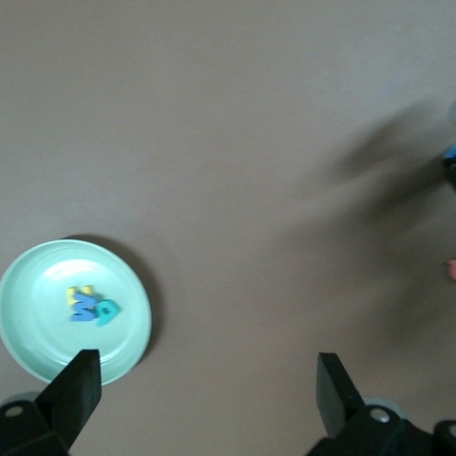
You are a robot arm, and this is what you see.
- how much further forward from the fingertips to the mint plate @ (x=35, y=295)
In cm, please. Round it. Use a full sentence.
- Along the tool axis, the mint plate @ (x=35, y=295) sits beyond the tool tip by 32 cm.
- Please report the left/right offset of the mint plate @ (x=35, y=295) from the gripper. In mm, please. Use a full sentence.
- To line the gripper up with the mint plate @ (x=35, y=295), it needs to move 252 mm to the left.
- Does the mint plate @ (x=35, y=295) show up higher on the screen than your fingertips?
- Yes.
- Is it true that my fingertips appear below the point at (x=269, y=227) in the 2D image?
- Yes.
